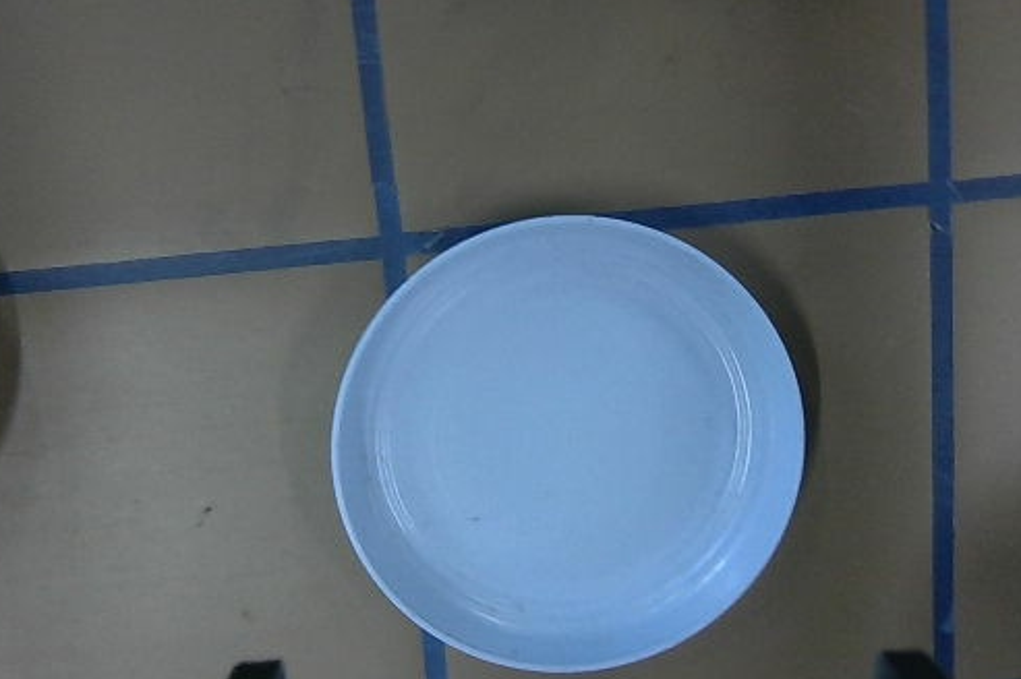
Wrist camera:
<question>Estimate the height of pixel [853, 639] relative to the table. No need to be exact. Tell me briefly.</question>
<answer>Its height is 0 inches.</answer>
